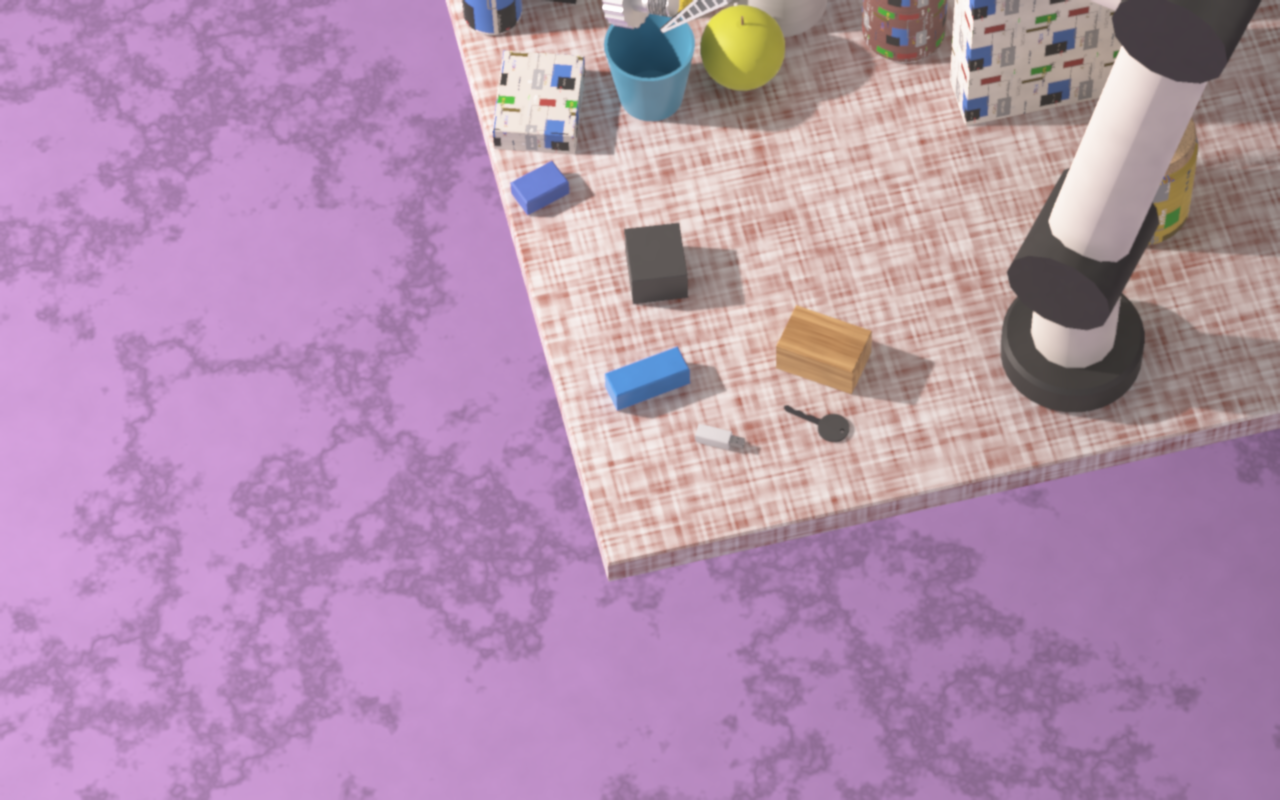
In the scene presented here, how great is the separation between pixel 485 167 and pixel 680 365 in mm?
1169

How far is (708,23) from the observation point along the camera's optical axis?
147.09 inches

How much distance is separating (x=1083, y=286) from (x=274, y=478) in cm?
132.9

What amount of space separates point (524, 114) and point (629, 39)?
0.114 meters

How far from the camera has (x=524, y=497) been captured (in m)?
4.492

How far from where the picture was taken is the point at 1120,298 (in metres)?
3.597

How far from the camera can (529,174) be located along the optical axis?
369.7 cm

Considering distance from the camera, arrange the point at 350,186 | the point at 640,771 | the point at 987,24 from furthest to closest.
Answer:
1. the point at 350,186
2. the point at 640,771
3. the point at 987,24

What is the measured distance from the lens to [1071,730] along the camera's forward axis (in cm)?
433.3

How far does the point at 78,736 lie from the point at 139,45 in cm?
87.2

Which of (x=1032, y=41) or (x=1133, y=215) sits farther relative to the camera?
(x=1032, y=41)

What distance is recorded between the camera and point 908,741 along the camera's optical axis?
4331 mm

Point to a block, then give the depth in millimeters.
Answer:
(823, 349), 3577 millimeters

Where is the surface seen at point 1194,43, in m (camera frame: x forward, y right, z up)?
(3.095, 0.402, 0.258)

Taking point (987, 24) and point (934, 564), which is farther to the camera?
point (934, 564)

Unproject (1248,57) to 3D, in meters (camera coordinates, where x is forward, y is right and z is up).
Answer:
(3.767, 0.537, 0.302)

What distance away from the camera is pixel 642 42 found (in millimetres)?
3744

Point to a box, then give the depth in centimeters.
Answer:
[539,102], 372.6 centimeters

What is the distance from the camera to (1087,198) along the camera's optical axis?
131.87 inches
